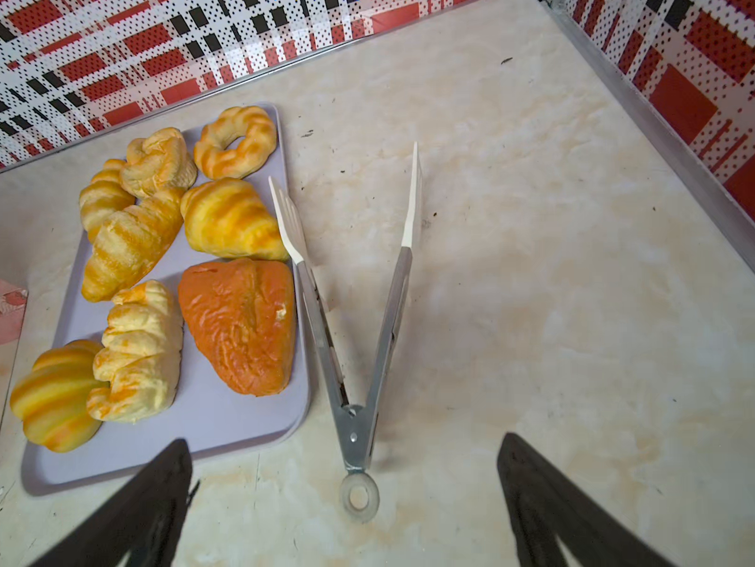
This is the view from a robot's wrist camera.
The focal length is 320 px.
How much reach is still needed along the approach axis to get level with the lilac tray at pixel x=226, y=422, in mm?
119 mm

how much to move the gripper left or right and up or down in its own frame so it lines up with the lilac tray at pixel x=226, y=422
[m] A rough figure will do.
0.09 m left, 0.13 m down

